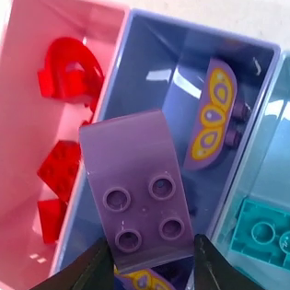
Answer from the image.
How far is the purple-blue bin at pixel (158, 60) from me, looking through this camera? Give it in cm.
about 20.9 cm
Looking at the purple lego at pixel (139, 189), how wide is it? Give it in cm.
about 3.0 cm
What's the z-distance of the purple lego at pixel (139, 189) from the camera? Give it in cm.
about 12.3 cm
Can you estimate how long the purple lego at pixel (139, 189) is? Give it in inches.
about 2.2 in
